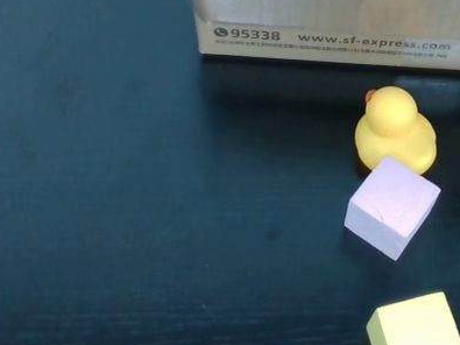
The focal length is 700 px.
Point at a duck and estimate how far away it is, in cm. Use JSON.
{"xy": [391, 129], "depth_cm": 40.7}
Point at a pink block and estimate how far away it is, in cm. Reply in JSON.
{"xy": [391, 203], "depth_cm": 38.0}
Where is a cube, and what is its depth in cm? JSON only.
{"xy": [415, 339], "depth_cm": 34.4}
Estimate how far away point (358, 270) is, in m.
0.395
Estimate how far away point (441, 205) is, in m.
0.422
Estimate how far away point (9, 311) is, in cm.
36.7
